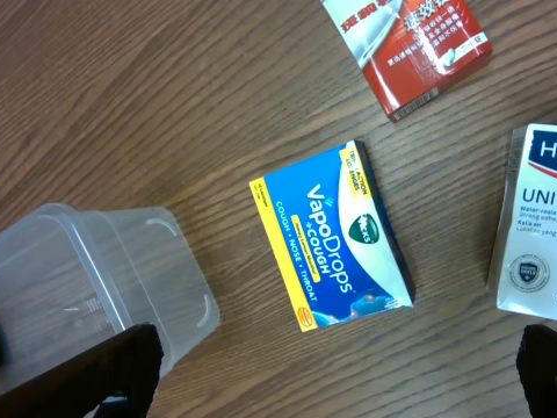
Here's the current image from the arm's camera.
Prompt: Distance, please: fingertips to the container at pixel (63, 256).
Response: 36.0 cm

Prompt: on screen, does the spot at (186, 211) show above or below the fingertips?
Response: above

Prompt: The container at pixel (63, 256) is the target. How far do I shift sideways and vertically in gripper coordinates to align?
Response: 25.6 cm left and 11.5 cm down

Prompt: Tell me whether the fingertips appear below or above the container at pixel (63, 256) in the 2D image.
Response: below

